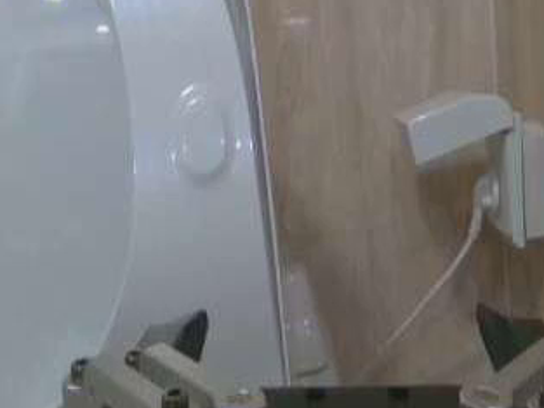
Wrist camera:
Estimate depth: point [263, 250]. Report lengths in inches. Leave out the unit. 14.0
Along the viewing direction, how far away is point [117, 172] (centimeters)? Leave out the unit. 43.0
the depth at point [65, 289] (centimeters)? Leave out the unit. 43.3
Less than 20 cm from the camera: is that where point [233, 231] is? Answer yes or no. no
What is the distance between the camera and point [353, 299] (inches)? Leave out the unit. 28.2
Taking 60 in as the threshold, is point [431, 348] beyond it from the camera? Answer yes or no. no
